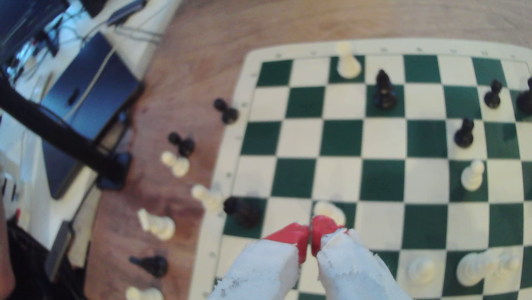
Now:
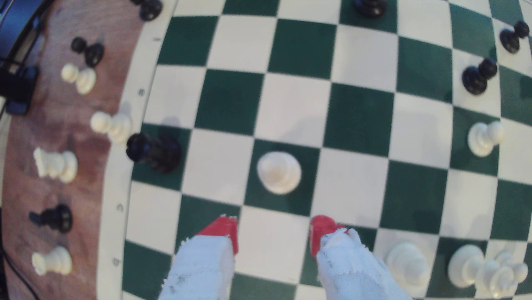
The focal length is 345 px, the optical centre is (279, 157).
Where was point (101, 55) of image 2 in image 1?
[193, 148]
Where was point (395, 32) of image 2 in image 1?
[403, 116]
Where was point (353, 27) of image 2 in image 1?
[375, 119]
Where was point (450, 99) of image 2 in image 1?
[445, 156]
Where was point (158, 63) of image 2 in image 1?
[241, 155]
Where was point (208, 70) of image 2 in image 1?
[278, 158]
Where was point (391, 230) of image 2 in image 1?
[410, 251]
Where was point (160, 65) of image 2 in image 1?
[243, 156]
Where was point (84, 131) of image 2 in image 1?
[180, 203]
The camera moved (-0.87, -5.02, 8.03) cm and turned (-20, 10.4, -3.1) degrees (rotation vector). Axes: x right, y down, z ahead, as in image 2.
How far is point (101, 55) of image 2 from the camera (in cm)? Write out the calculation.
Match in image 1: (193, 148)
Lens distortion: too large to triangulate
Depth ≈ 20.9 cm
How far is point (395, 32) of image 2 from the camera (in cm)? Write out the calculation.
Match in image 1: (403, 116)
Lens distortion: too large to triangulate
Depth ≈ 18.4 cm
